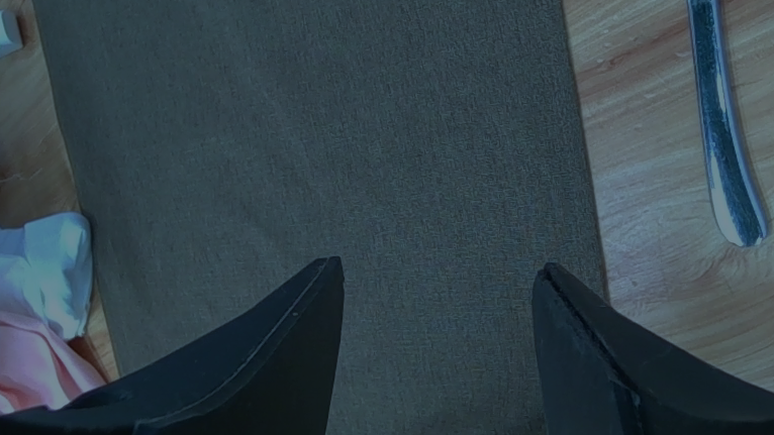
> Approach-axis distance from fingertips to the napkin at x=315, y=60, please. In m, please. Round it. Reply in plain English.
The approach depth from the fingertips to the napkin at x=315, y=60 is about 0.24 m.
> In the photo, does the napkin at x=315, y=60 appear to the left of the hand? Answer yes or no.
yes
